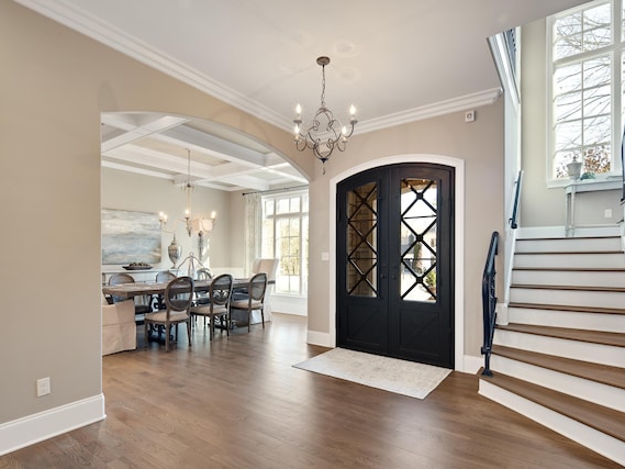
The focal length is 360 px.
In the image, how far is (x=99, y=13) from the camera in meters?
2.65

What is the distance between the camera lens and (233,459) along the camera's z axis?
89.6 inches

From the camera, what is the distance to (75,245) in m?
2.69

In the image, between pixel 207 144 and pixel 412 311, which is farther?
pixel 207 144

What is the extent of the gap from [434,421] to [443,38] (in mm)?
3019

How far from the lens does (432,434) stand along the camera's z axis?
2.58 meters

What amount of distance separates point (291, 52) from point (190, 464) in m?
3.14

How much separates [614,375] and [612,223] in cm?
353

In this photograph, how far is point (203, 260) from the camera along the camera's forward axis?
345 inches

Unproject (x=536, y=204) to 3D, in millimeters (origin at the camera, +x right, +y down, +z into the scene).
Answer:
(3646, -482, 5821)

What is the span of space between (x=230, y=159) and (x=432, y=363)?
13.9ft

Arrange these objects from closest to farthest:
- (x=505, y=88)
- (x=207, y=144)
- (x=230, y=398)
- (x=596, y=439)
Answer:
1. (x=596, y=439)
2. (x=230, y=398)
3. (x=505, y=88)
4. (x=207, y=144)

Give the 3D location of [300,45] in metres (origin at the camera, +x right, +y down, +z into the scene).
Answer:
(-0.10, -1.56, 2.98)

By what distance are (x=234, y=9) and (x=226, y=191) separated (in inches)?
281

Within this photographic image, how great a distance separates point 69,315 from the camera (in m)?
2.65

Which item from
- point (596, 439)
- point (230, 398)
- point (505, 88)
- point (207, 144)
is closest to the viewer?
point (596, 439)

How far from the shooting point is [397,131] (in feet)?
14.8

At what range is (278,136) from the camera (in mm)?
4608

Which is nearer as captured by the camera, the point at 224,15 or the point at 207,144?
the point at 224,15

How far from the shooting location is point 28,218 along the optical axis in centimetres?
247

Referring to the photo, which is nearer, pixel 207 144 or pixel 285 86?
pixel 285 86

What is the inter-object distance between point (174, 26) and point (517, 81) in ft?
15.9

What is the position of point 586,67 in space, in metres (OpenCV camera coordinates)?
(4.35, -2.66, 5.68)
